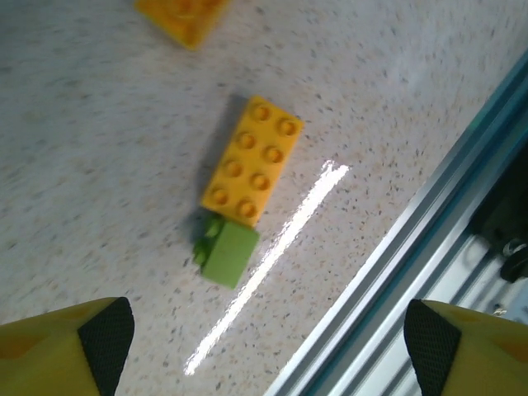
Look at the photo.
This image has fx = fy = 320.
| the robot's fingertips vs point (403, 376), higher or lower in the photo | higher |
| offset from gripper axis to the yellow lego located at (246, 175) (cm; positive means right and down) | [-1.2, -0.7] |
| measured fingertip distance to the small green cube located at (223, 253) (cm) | 7.0 |
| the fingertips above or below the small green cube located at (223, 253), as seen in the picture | below |
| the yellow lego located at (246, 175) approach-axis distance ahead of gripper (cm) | 8.8 |
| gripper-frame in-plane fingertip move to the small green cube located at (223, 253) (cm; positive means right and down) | [-2.3, 2.5] |
